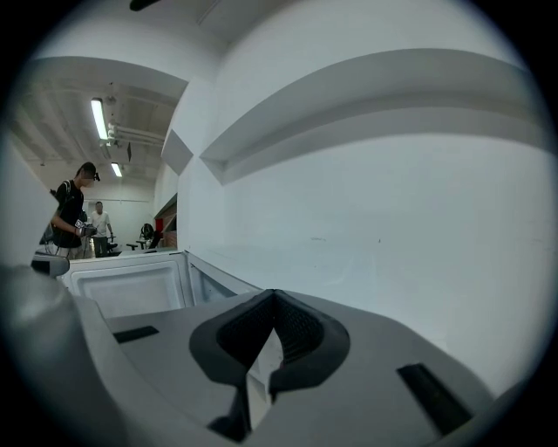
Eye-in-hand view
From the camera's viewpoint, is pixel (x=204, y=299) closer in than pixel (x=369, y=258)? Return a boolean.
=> False
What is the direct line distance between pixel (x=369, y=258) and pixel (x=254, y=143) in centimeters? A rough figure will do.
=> About 65 centimeters
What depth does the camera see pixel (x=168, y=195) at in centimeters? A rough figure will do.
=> About 137 centimeters
